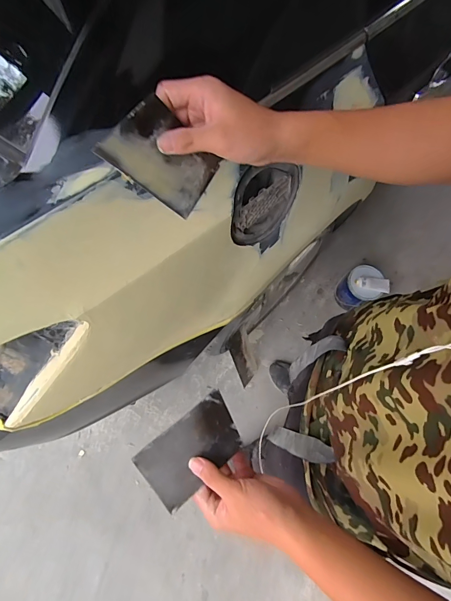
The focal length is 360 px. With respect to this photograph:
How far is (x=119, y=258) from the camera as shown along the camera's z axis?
1.591 ft

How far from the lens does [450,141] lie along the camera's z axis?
0.366 metres

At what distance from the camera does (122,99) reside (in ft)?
3.671

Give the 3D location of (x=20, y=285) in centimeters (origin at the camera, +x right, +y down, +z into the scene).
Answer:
(-24.9, -1.8, 43.4)

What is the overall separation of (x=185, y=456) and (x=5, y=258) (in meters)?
0.310

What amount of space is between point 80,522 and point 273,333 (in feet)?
3.053

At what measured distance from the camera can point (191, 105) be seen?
0.339 m

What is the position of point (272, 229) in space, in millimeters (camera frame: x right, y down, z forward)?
(89, -136, 680)

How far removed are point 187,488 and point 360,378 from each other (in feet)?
0.738

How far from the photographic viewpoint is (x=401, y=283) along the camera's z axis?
5.068ft

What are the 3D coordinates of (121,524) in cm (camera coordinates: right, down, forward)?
(-34.9, 74.8, 119.1)

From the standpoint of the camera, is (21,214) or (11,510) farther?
(11,510)

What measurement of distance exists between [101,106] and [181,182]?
90.5 centimetres

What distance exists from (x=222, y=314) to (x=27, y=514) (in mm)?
989

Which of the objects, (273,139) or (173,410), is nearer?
(273,139)

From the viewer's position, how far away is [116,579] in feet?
3.699

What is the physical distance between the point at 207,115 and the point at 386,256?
1396 mm

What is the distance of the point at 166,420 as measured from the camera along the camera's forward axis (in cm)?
128.3

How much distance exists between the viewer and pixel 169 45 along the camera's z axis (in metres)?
1.373

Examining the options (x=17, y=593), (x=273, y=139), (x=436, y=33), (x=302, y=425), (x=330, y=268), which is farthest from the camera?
(x=330, y=268)

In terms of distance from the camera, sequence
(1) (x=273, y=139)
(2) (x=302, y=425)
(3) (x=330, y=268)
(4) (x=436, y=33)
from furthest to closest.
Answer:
1. (3) (x=330, y=268)
2. (4) (x=436, y=33)
3. (2) (x=302, y=425)
4. (1) (x=273, y=139)

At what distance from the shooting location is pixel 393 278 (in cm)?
155.6

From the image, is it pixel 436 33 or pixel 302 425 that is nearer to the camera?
pixel 302 425
